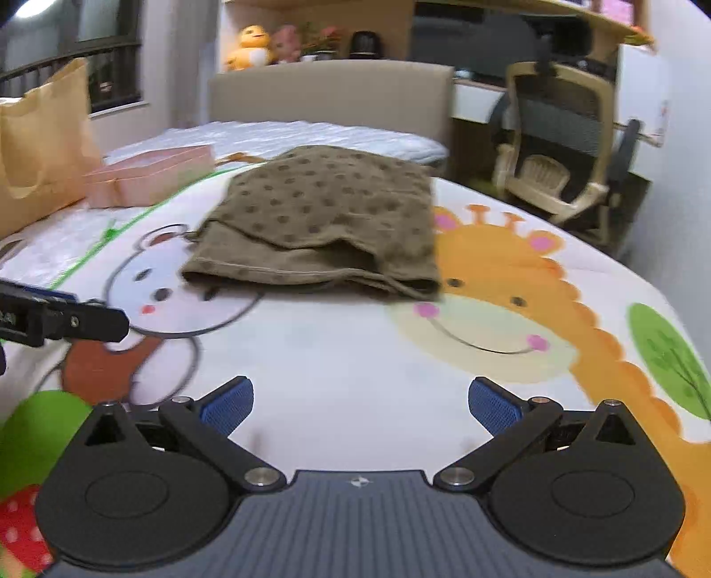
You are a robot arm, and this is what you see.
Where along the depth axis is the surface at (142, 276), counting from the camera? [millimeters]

about 271 millimetres

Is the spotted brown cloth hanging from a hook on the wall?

No, it's on the table.

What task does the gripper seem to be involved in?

It seems to be handling or folding a spotted brown cloth on a table.

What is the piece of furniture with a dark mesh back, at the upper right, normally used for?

It is normally used for sitting on, such as when working at a desk.

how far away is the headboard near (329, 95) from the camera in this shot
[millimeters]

about 1345 millimetres

